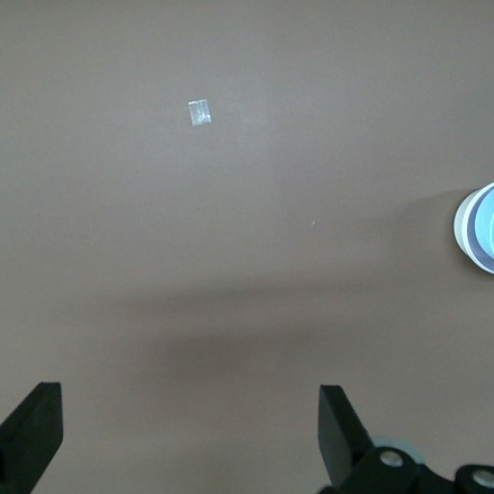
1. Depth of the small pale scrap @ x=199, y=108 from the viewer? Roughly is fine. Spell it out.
twenty-one inches
